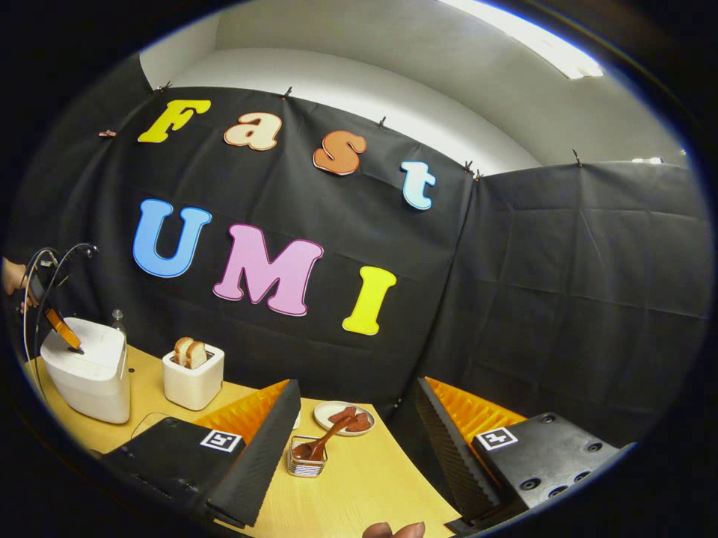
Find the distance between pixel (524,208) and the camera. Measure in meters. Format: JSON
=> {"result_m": 0.864}
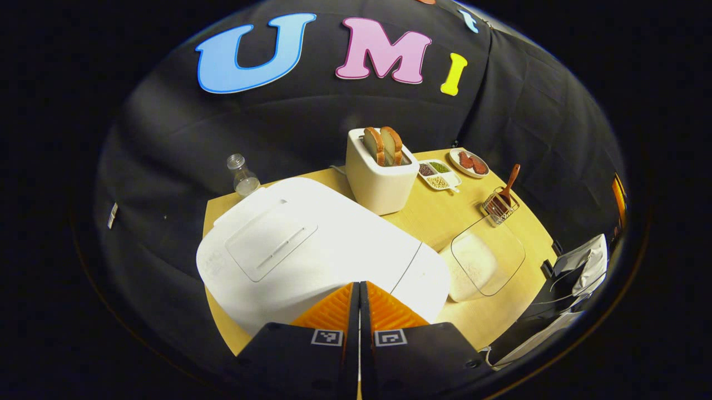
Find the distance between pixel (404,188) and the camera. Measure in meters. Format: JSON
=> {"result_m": 0.403}
